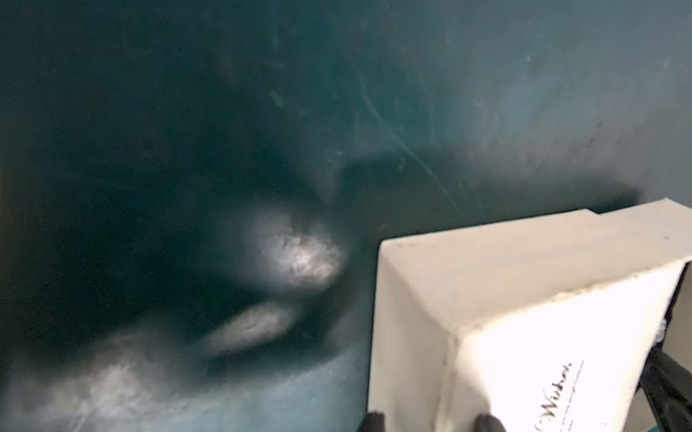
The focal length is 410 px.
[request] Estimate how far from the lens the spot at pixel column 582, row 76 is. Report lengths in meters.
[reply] approximately 0.10 m
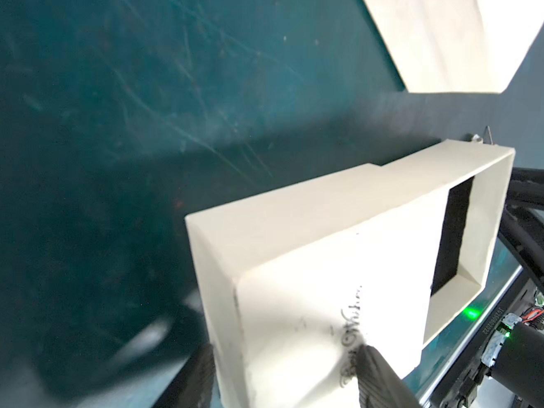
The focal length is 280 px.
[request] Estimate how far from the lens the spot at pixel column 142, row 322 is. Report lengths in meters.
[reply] approximately 0.09 m
